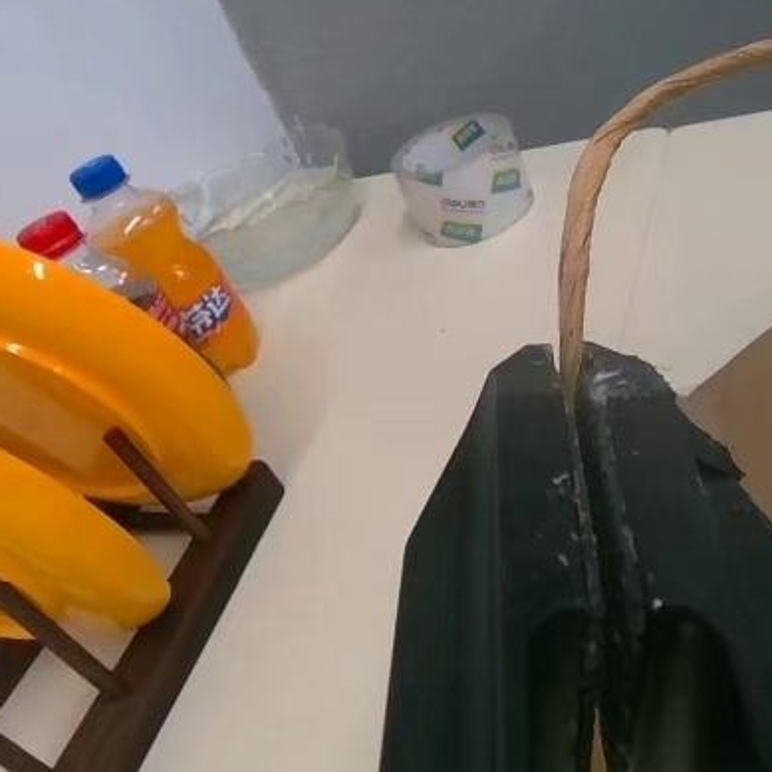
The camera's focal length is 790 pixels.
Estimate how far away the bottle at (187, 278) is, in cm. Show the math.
Real span ~ 15.5 cm
Opposite edges: (77, 168), (257, 347)
Apparent span = sqrt((257 - 77)**2 + (347 - 168)**2) = 254 px
Distance = focal length * real span / apparent span = 790 * 15.5 / 254 = 48.2 cm
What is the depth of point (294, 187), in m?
0.616
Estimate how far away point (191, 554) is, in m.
0.366
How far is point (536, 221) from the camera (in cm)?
54.3
